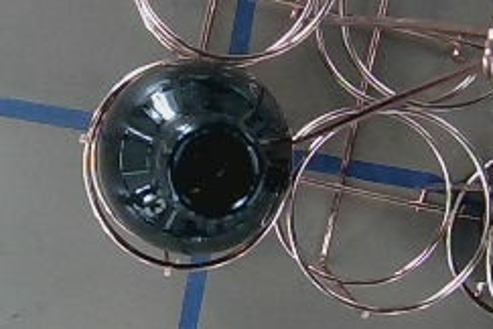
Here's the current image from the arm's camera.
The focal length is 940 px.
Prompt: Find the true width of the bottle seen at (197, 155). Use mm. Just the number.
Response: 70

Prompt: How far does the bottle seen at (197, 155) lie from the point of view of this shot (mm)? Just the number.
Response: 243

